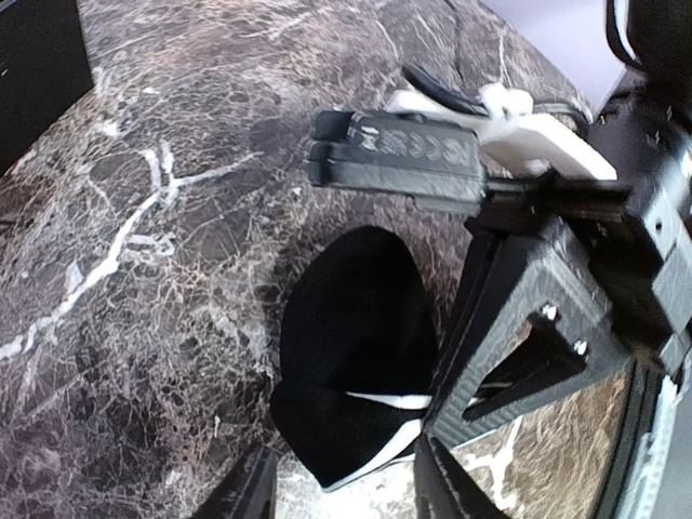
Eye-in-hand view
- Is the black divided box at pixel (x=44, y=64) on the gripper's right or left side?
- left
- How distant is the black fabric at pixel (x=357, y=327) from the gripper fingertips? No need to be exact.
- 7 cm
- What's the remaining forward stroke to the black divided box at pixel (x=44, y=64)? No need to be exact.
- 7 cm
